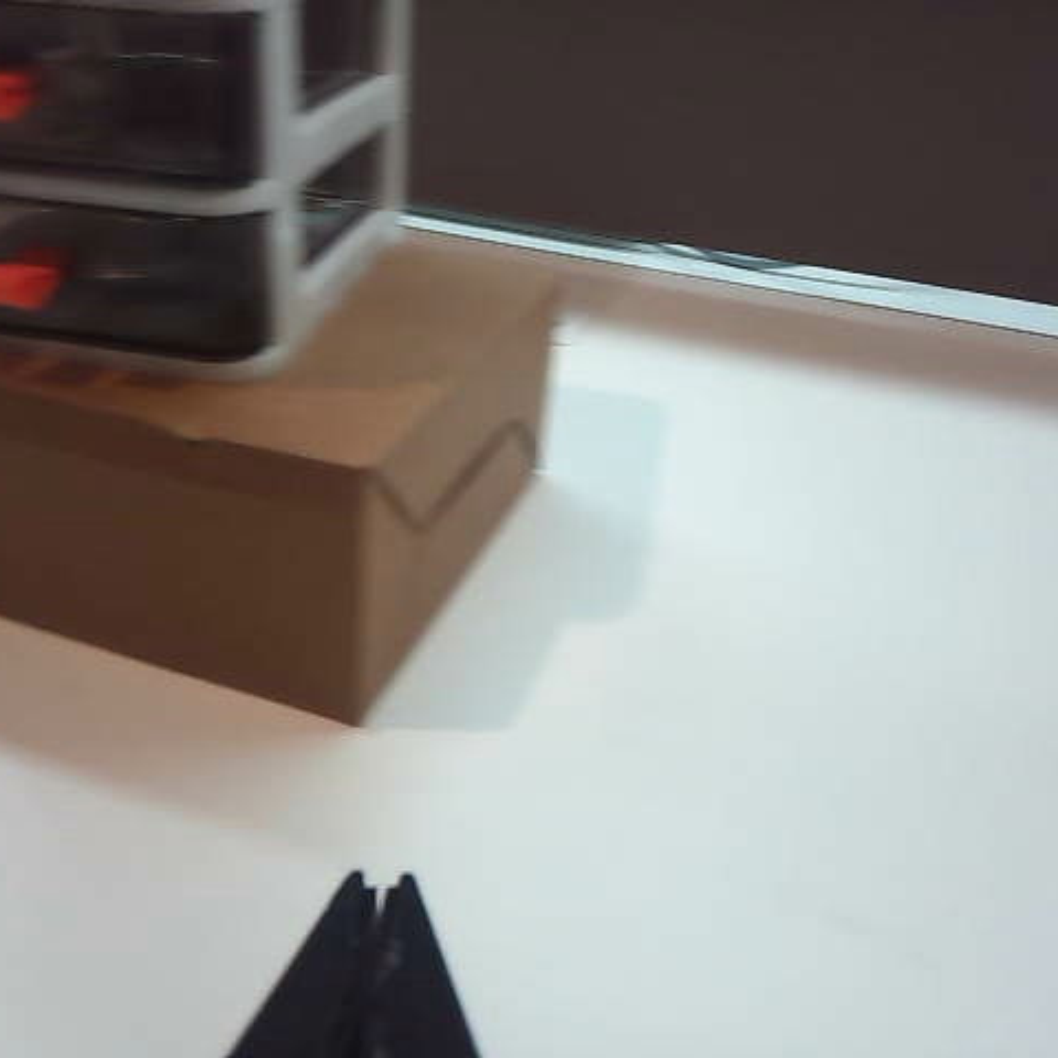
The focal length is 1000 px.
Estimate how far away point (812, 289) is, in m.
0.65
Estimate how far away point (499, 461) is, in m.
0.38
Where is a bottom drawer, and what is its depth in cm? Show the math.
Location: (164, 285)
Edges: (56, 338), (67, 206)
Size in pixels = √((67 − 56)² + (338 − 206)²) = 132 px
Actual size ≈ 4.0 cm
Depth = focal length × actual size ÷ size in pixels = 1000 × 4.0 ÷ 132 = 30.3 cm
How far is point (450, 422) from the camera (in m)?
0.31
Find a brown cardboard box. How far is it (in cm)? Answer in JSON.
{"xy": [261, 538], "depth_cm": 28.2}
